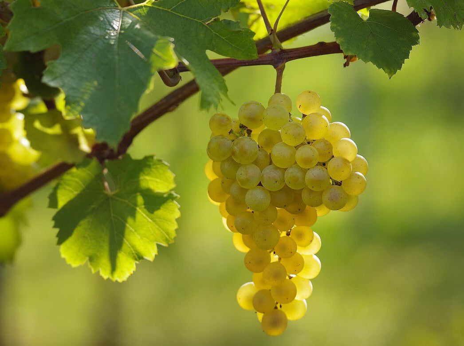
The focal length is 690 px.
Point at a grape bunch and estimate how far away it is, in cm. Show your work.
Pixel: (281, 196)
Edges: (273, 333), (285, 94)
Size in the image = √((285 - 273)² + (333 - 94)²) = 239 px
Physical size ≈ 13.5 cm
Distance from the camera = focal length · physical size / size in the image = 690 · 13.5 / 239 = 39.0 cm
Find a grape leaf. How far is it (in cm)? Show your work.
Pixel: (114, 214)
Edges: (58, 241), (174, 184)
Size in the image = √((174 - 58)² + (241 - 184)²) = 129 px
Physical size ≈ 8.8 cm
Distance from the camera = focal length · physical size / size in the image = 690 · 8.8 / 129 = 47.1 cm
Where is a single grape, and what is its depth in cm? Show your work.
Pixel: (315, 125)
Edges: (314, 112), (316, 139)
Size in the image = √((316 - 314)² + (139 - 112)²) = 27 px
Physical size ≈ 1.4 cm
Distance from the camera = focal length · physical size / size in the image = 690 · 1.4 / 27 = 35.8 cm
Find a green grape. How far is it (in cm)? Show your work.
Pixel: (246, 295)
Edges: (244, 308), (249, 282)
Size in the image = √((249 - 244)² + (308 - 282)²) = 26 px
Physical size ≈ 1.6 cm
Distance from the camera = focal length · physical size / size in the image = 690 · 1.6 / 26 = 42.5 cm
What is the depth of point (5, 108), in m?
0.545
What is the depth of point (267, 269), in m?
0.405
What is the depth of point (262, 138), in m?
0.394
